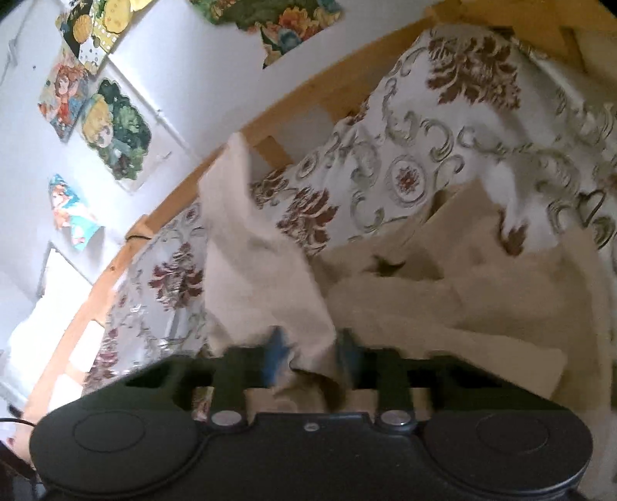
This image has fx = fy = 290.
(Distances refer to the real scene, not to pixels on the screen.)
The distance of the spot at pixel [186, 88] from the spot at pixel [469, 224] is about 71.9 centimeters.
In this image, the depth of the spot at pixel [493, 264] is roughly 18.5 centimeters.
From the viewpoint of this photo, the spot at pixel [183, 71] is 54.7 centimeters away.
distance from the spot at pixel [378, 140] to the spot at pixel [244, 119] is roughly 39.5 centimeters
